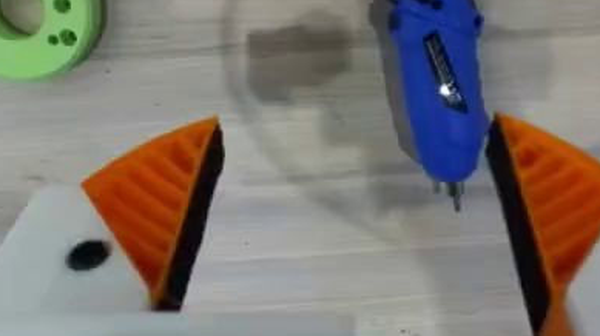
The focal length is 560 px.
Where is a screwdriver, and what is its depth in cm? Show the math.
Location: (426, 68)
Endpoints: (388, 25), (480, 15)
Apparent size = √((480 - 388)² + (25 - 15)²) = 93 px
Real size ≈ 5.3 cm
Distance = focal length × real size / apparent size = 560 × 5.3 / 93 = 31.9 cm
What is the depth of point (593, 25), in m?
0.363
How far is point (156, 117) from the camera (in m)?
0.366
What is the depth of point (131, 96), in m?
0.362
